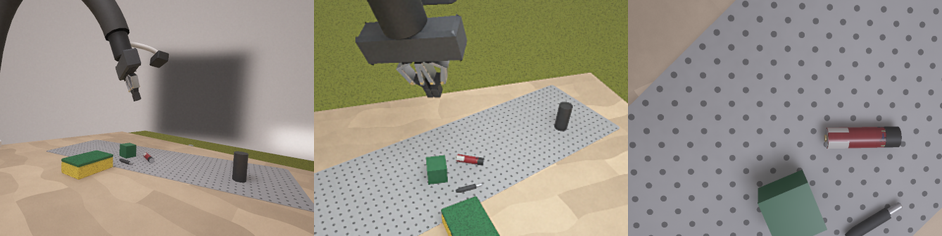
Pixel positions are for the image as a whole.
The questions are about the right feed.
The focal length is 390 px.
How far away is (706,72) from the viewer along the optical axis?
0.854 ft

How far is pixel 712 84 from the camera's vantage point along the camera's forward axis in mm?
261

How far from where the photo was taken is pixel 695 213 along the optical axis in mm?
270

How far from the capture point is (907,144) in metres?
0.274

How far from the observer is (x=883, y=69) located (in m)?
0.267

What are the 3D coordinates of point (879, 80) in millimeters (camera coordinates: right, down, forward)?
(64, -26, 268)

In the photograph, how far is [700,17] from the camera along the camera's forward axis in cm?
25.7

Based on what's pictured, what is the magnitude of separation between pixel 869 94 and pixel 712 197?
128 mm

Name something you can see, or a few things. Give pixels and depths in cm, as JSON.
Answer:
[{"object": "cube", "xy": [790, 210], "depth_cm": 24.0}, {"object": "plug", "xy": [872, 222], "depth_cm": 27.1}, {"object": "battery", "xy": [862, 137], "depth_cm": 25.7}]

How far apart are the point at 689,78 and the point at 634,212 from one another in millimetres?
97

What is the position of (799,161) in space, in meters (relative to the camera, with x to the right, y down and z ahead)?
(0.010, 0.030, 0.271)

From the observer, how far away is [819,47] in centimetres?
26.3

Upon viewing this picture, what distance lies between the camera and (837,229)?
0.912 ft
